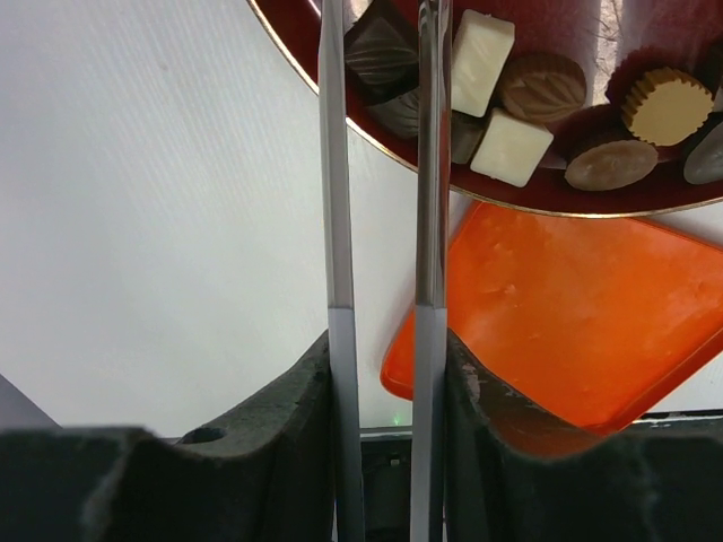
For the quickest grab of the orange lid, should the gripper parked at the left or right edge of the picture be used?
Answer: Right
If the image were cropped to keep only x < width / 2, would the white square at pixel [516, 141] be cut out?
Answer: Yes
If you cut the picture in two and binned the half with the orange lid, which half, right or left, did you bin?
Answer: Right
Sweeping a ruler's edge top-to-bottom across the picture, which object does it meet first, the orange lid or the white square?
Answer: The white square
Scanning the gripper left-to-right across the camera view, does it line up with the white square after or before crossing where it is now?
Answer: After
